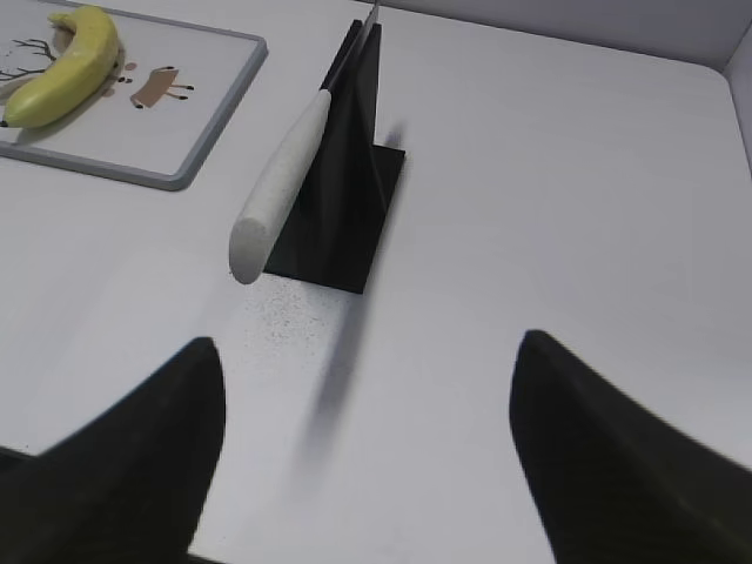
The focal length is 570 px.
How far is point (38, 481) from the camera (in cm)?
7.0
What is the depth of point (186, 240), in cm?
43.3
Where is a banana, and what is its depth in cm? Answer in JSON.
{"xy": [74, 76], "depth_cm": 48.9}
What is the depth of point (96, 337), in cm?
37.9
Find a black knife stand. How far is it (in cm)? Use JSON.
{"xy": [327, 243], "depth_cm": 40.0}
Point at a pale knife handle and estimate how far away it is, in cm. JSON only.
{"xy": [260, 223], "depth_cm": 25.3}
